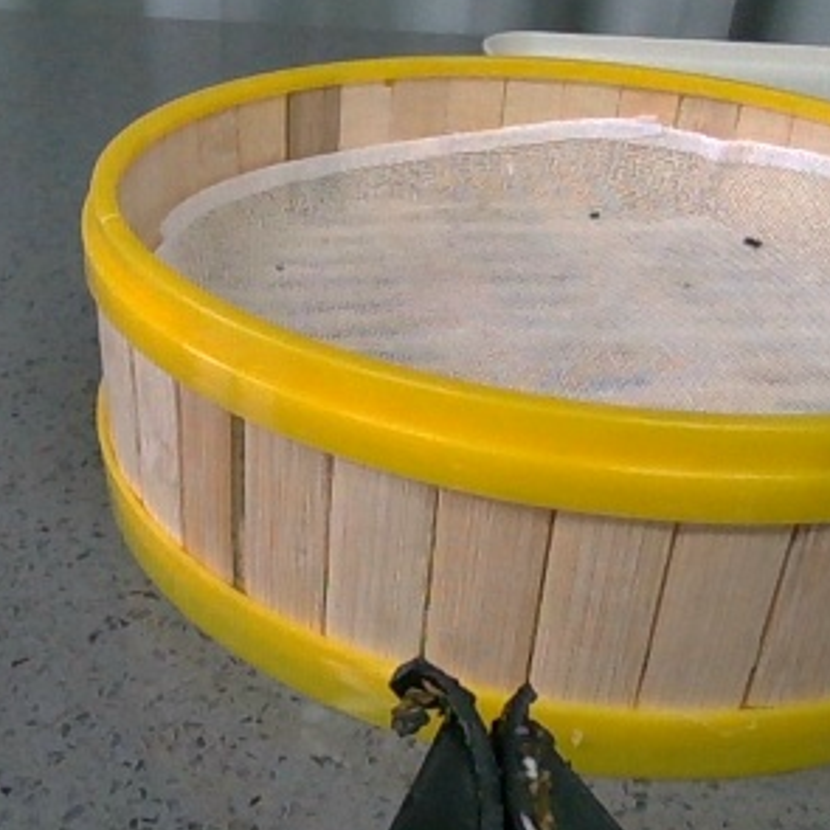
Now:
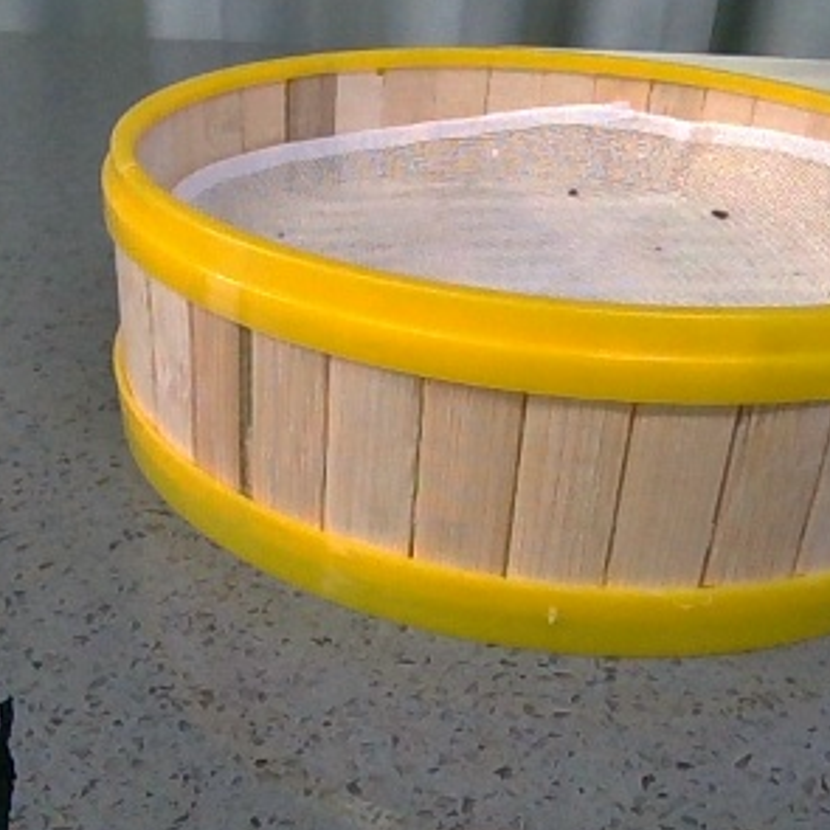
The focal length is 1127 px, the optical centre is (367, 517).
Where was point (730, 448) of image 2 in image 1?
[782, 568]
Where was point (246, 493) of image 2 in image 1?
[238, 587]
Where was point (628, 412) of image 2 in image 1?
[670, 530]
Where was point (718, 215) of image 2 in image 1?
[752, 243]
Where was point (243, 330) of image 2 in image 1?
[235, 418]
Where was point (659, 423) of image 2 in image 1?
[705, 542]
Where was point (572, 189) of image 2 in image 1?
[594, 212]
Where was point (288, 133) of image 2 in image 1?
[288, 151]
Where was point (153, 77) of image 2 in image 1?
[148, 64]
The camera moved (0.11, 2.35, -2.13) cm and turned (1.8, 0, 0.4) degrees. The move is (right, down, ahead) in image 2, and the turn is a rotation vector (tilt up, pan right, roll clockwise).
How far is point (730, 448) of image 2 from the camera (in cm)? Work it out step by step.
Match in image 1: (782, 568)
Lens distortion: small
Corrected for the turn = (782, 568) rotated by (-1.8, 0, -0.4) degrees = (783, 601)
Disparity in y = 601 - 448 = 153 px
Pixels from centre = 601 - 517 = 84 px
Depth = (focal length × move down - pixels from centre × move ahead) / disparity = (1127 × 2.35 - 84 × (-2.13)) / 153 = (2648.45 - (-178.92)) / 153 = 2827.37 / 153 = 18.5 cm
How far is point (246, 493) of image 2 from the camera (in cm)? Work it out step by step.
Match in image 1: (238, 587)
Lens distortion: small
Corrected for the turn = (238, 587) rotated by (-1.8, 0, -0.4) degrees = (238, 624)
Disparity in y = 624 - 493 = 131 px
Pixels from centre = 624 - 517 = 107 px
Depth = (focal length × move down - pixels from centre × move ahead) / disparity = (1127 × 2.35 - 107 × (-2.13)) / 131 = (2648.45 - (-227.91)) / 131 = 2876.36 / 131 = 22.0 cm
